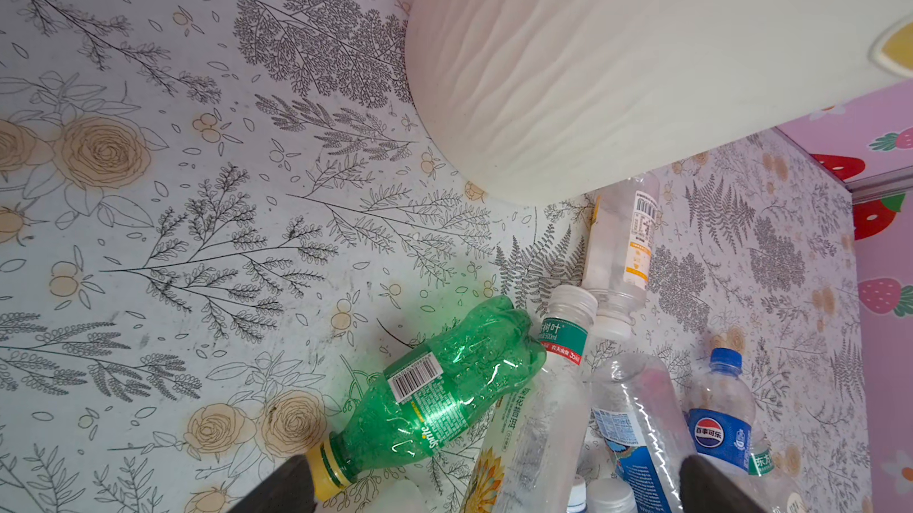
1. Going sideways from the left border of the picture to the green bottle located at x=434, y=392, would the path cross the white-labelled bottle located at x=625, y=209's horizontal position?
No.
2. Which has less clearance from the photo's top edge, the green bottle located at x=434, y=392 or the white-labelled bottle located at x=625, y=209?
The white-labelled bottle.
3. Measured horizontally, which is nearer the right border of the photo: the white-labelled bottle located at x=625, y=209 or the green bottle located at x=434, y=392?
The white-labelled bottle.
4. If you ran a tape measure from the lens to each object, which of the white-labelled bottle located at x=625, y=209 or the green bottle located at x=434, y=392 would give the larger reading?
The white-labelled bottle.
